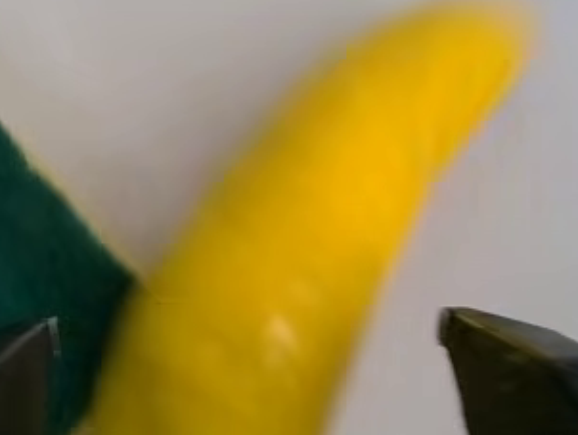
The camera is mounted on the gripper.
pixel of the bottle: not found
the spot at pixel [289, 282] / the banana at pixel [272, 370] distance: 1.3 centimeters
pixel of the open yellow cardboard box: no open yellow cardboard box visible
